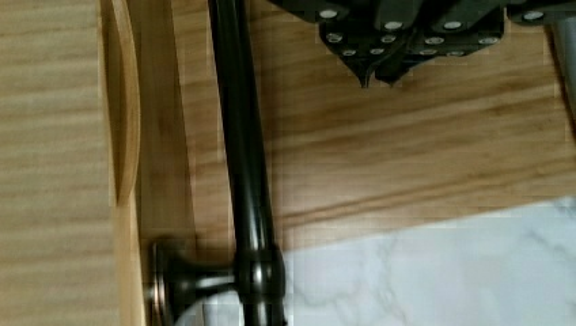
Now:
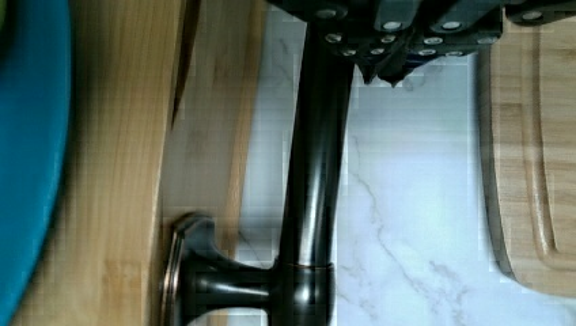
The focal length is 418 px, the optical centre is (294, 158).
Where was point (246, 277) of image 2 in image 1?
moved
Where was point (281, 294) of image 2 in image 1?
moved
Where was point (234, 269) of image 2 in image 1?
moved
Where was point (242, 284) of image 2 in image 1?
moved
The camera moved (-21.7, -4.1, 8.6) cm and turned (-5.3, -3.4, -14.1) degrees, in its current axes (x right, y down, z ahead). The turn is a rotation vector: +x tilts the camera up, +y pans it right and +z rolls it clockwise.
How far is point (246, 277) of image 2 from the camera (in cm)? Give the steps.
Same point in image 1: it moved, so can't triangulate
Depth by eye ≈ 13.7 cm
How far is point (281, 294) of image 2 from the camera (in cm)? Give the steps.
Same point in image 1: it moved, so can't triangulate
Depth by eye ≈ 13.3 cm
